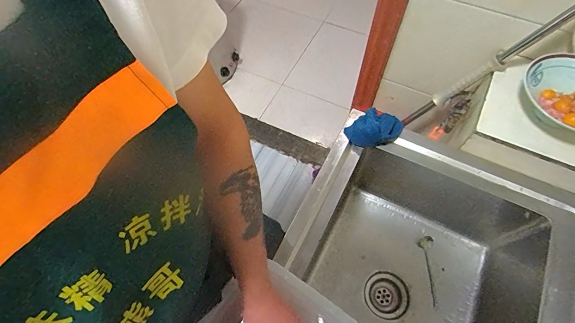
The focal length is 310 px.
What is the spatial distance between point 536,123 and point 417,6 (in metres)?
0.403

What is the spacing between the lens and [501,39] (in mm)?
745

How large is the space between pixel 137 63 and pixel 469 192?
2.416 feet

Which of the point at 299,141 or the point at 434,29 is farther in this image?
the point at 299,141

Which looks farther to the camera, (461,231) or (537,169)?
(461,231)

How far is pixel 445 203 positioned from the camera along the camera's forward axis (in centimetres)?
79.9

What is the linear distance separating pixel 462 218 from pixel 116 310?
2.655ft

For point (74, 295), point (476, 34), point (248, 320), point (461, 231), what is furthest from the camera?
point (461, 231)

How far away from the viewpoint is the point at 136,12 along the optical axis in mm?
211

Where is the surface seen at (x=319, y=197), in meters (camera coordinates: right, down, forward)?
(0.068, 0.077, 0.679)

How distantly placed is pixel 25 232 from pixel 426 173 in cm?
73.7

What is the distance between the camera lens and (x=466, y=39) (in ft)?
2.638

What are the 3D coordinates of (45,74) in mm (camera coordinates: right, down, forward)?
(-135, -49, 176)

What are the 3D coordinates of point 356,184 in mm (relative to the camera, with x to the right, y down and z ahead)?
(207, 70, 939)

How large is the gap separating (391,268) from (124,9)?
84.5cm

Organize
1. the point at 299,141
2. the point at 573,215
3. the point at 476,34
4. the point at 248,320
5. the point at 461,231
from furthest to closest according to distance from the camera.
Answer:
the point at 299,141 → the point at 461,231 → the point at 476,34 → the point at 573,215 → the point at 248,320

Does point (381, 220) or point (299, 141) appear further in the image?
point (299, 141)

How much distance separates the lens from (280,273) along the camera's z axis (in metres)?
0.526

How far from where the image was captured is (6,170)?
0.172m

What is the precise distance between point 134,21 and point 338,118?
149.8cm

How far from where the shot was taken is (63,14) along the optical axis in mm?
174

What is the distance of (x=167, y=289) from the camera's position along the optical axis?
12.17 inches

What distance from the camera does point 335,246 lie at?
2.872 feet
